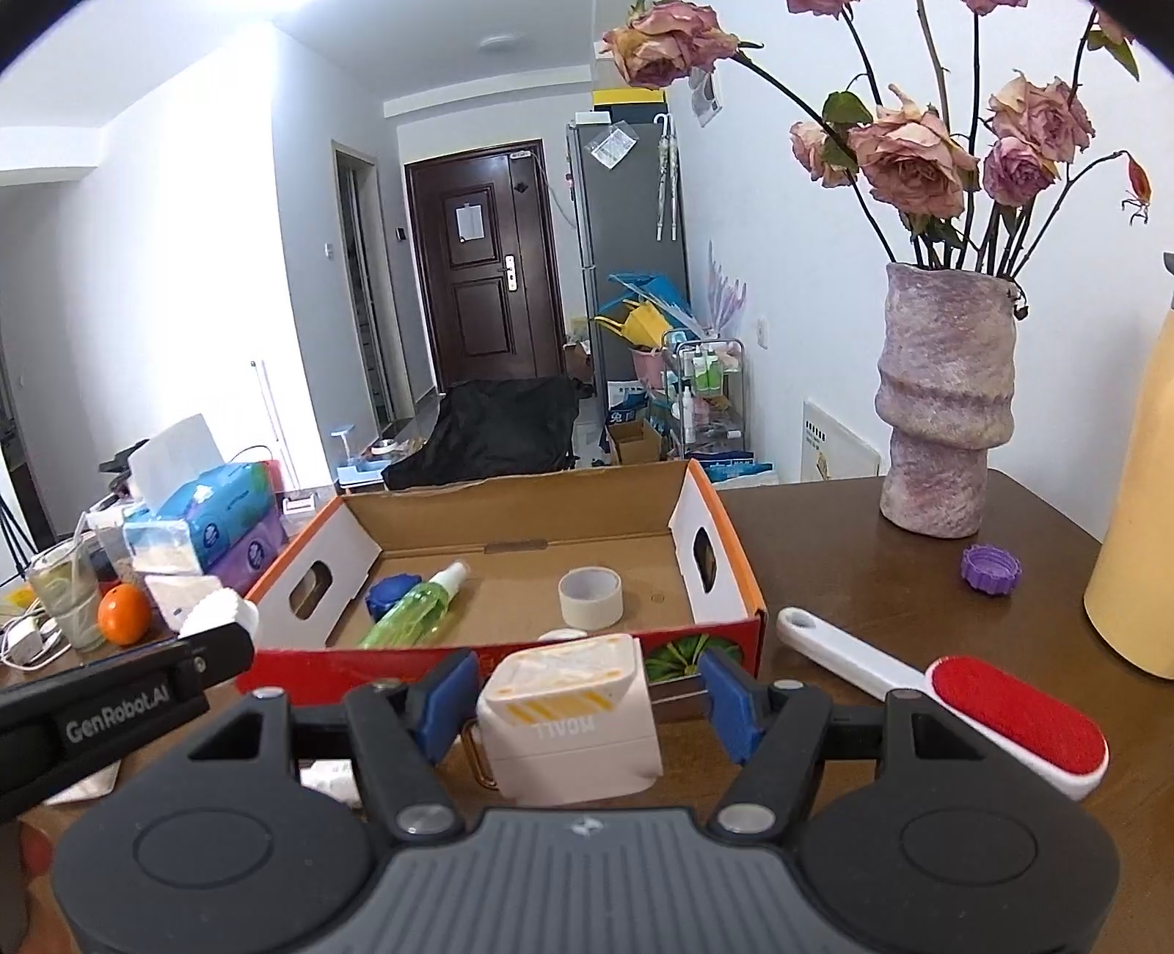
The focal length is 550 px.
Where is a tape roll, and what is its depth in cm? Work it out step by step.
Location: (589, 596)
Edges: (559, 602), (623, 597)
Size in the image = √((623 − 559)² + (602 − 597)²) = 64 px
Real size ≈ 4.5 cm
Depth = focal length × real size ÷ size in the image = 550 × 4.5 ÷ 64 = 38.7 cm
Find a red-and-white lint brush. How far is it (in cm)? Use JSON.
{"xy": [954, 690], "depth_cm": 24.4}
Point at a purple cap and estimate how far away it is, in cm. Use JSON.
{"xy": [991, 567], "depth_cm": 34.8}
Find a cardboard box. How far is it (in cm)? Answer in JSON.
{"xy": [514, 489], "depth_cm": 47.3}
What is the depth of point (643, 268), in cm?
270.8
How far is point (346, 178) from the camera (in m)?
2.935
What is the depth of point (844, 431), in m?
1.158
